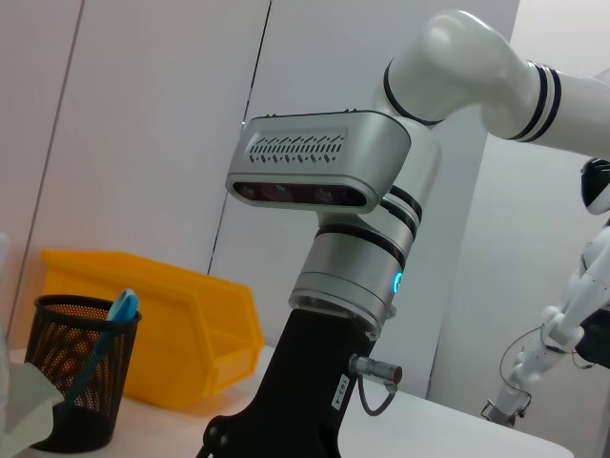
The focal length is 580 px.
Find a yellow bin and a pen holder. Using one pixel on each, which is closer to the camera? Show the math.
Yellow bin: pixel (197, 345), depth ≈ 55.7 cm
Pen holder: pixel (71, 323), depth ≈ 43.5 cm
Comparison: 43.5 < 55.7
Answer: pen holder
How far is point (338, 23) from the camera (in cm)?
97.8
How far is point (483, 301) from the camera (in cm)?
241.3
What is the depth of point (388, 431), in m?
0.664
